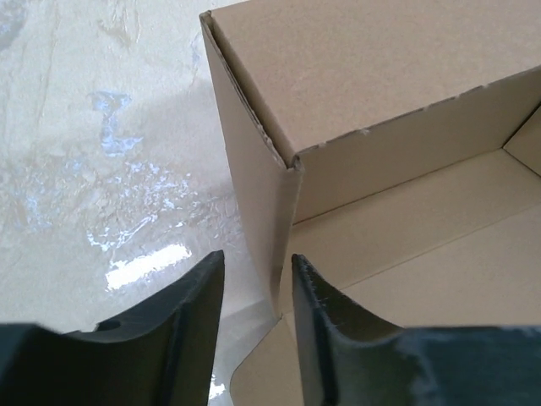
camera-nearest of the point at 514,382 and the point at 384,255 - the point at 514,382
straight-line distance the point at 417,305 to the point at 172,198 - 213 mm
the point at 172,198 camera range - 264 mm
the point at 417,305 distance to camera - 261 mm
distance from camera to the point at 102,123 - 267 mm
